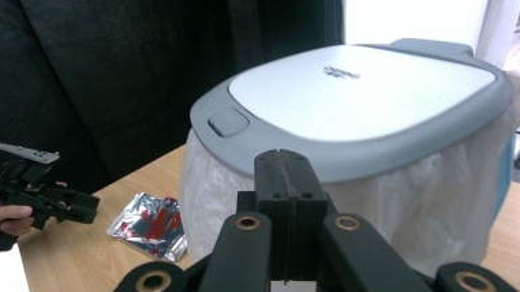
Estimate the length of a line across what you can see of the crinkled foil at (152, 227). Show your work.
True size ≈ 9.8 cm
Edge pixels: (141, 249), (168, 196)
Size in the image = √((168 − 141)² + (249 − 196)²) = 59 px
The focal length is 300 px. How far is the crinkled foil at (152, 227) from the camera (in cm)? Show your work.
Distance from the camera = focal length × true size / size in the image = 300 × 9.8 / 59 = 49.8 cm
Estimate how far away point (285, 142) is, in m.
0.161
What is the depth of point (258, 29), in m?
1.590
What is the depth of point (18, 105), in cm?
105.9
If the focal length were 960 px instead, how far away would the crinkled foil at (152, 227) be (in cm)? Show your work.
Distance from the camera = focal length × true size / size in the image = 960 × 9.8 / 59 = 159.5 cm
